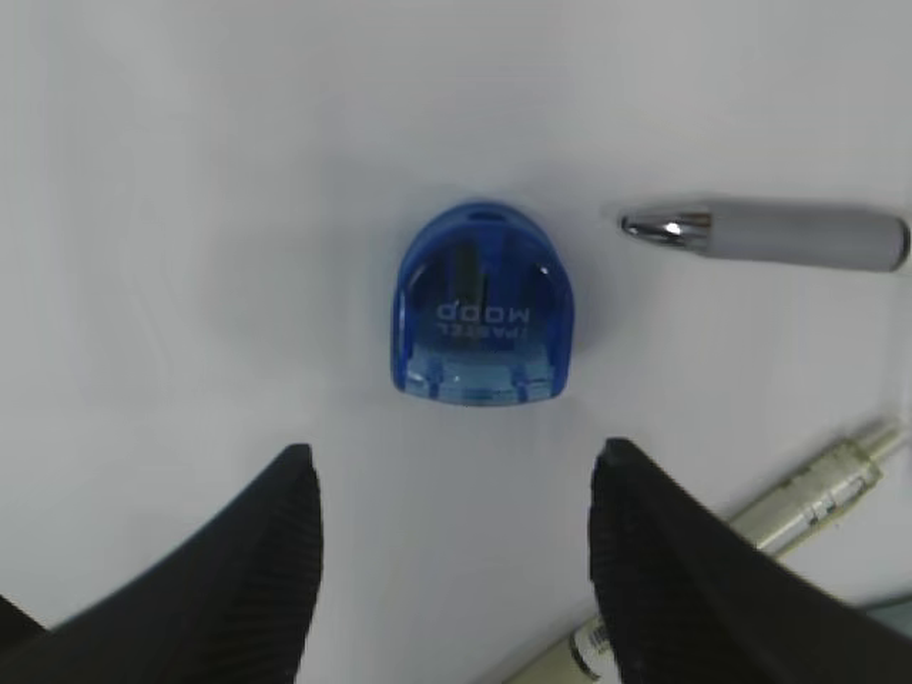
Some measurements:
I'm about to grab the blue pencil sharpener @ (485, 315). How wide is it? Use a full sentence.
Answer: The estimated width of the blue pencil sharpener @ (485, 315) is 3.5 centimeters.
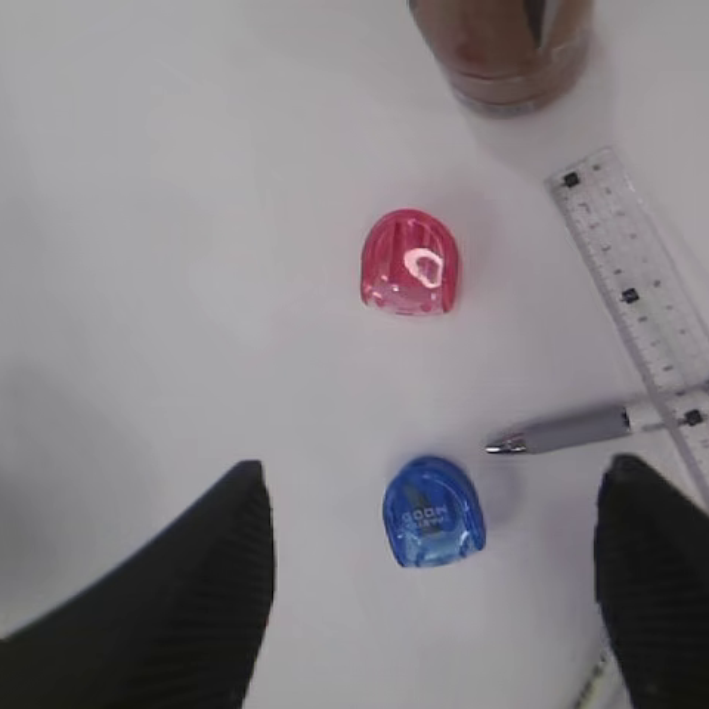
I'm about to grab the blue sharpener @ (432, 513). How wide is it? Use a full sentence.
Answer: The estimated width of the blue sharpener @ (432, 513) is 3.8 centimeters.
